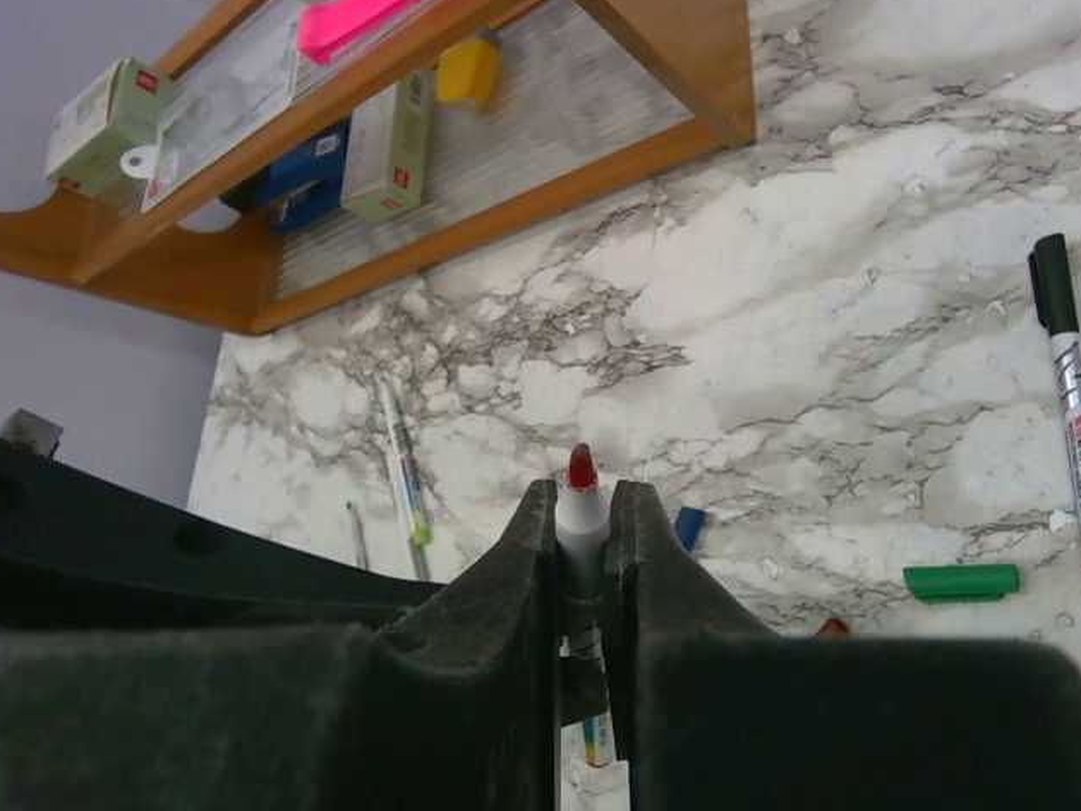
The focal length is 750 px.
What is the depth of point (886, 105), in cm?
36.1
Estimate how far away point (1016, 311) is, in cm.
30.8
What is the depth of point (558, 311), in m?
0.465
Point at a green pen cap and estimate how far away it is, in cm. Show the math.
Pixel: (942, 583)
Edge pixels: (907, 585), (1020, 582)
Apparent size = √((1020 − 907)² + (585 − 582)²) = 113 px
True size ≈ 4.1 cm
Depth = focal length × true size / apparent size = 750 × 4.1 / 113 = 27.2 cm
